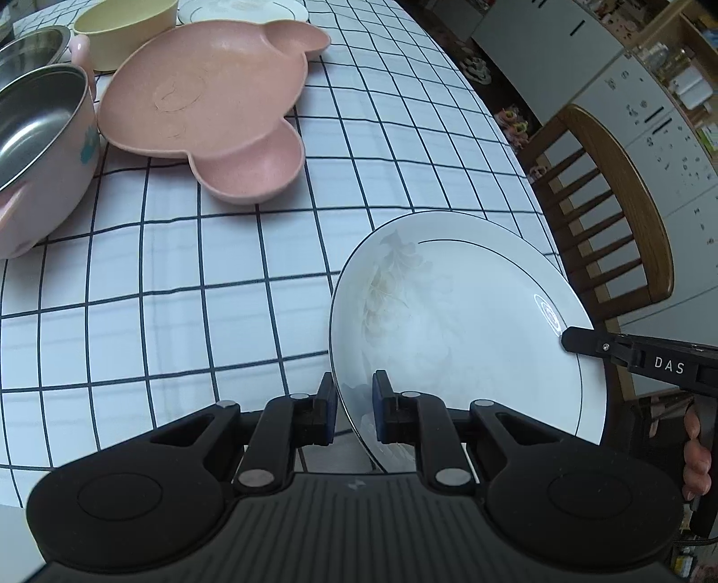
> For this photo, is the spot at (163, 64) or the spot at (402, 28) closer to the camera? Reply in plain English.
That would be the spot at (163, 64).
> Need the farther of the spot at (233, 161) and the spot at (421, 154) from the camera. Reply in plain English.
The spot at (421, 154) is the more distant one.
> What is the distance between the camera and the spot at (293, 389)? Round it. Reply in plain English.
I'd say 0.18 metres.
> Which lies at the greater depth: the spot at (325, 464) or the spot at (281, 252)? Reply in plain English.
That would be the spot at (281, 252).
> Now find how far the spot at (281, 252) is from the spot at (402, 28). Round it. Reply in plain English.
My estimate is 0.43 metres.
